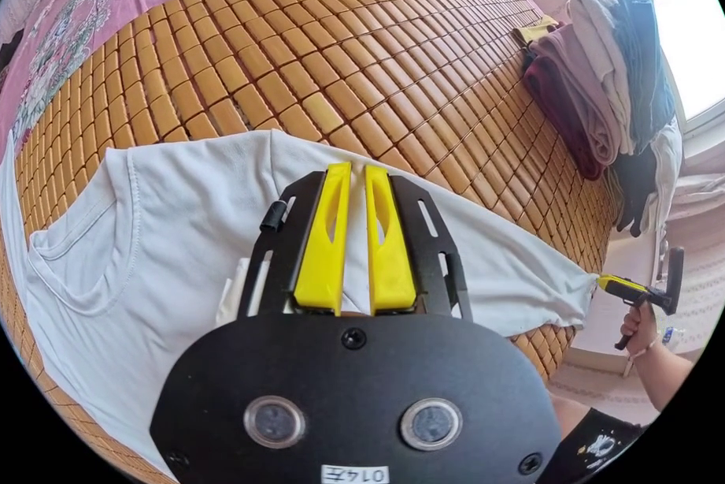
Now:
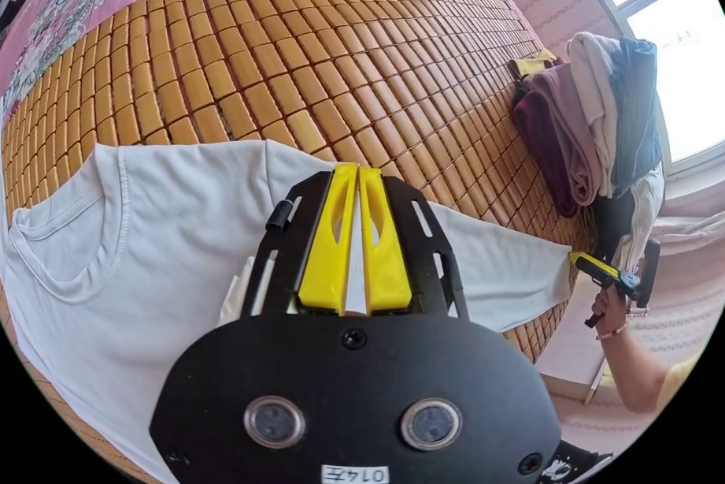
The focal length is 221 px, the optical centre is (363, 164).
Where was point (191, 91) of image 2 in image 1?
[205, 88]
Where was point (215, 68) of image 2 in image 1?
[225, 64]
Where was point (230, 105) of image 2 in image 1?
[244, 96]
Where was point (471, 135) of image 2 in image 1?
[486, 103]
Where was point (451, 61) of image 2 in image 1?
[455, 34]
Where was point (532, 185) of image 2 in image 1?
[553, 149]
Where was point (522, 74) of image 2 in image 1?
[527, 41]
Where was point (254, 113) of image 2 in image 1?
[269, 100]
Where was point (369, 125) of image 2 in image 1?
[384, 101]
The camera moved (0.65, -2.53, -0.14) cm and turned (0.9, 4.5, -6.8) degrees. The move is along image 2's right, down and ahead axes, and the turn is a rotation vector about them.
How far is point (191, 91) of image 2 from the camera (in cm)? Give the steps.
In image 1: (205, 88)
Lens distortion: too large to triangulate
Estimated depth ~ 20.6 cm
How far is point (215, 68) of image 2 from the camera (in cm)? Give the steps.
In image 1: (225, 64)
Lens distortion: too large to triangulate
Estimated depth ~ 22.2 cm
